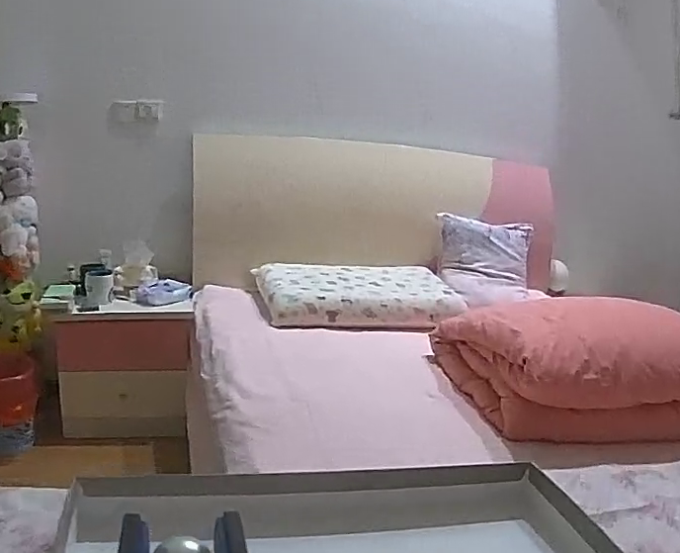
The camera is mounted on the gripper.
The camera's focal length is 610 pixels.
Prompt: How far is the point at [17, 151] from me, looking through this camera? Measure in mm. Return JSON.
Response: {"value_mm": 1781}

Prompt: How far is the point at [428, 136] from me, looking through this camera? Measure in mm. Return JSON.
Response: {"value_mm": 2373}

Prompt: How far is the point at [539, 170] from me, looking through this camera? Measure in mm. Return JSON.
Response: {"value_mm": 2479}

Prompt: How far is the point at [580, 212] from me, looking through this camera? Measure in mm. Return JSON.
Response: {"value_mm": 2629}

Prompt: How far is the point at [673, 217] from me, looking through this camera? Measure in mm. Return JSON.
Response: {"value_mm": 2804}

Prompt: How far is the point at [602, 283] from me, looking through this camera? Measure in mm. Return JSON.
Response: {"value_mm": 2724}

